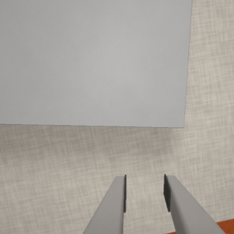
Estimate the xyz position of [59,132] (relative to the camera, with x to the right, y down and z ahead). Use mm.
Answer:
(-63, 16, 235)

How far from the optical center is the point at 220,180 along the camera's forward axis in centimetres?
23.9

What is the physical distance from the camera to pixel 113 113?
182 millimetres

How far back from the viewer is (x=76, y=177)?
244 millimetres

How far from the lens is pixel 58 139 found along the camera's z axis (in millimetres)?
236

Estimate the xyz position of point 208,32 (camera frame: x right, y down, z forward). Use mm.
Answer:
(102, -93, 207)

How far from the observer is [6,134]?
237 millimetres

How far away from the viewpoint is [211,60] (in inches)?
8.37

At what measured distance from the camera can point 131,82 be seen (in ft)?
0.578

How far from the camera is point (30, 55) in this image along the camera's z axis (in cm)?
17.5

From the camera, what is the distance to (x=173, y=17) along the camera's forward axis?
164 mm
